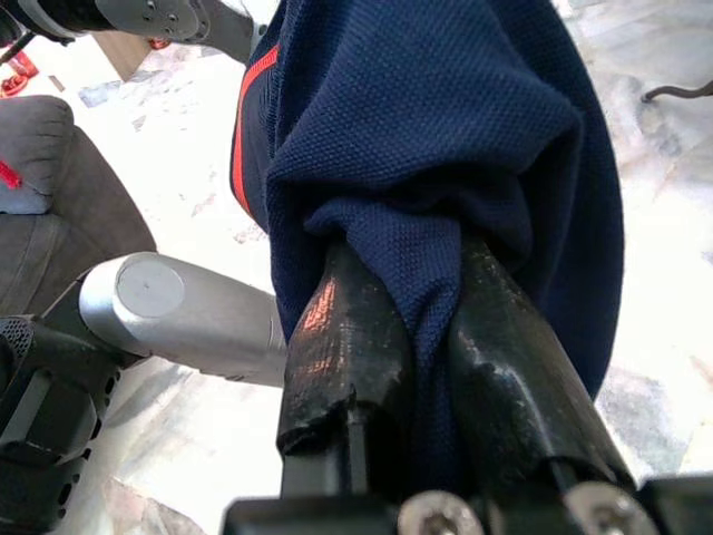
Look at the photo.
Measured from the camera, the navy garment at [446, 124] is 63 millimeters away.
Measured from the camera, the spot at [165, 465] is 930 millimeters away.
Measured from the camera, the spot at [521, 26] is 75 millimeters away.
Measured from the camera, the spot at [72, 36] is 314 millimeters away.
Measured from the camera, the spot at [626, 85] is 1157 millimeters away.
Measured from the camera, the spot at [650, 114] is 1058 millimeters away.
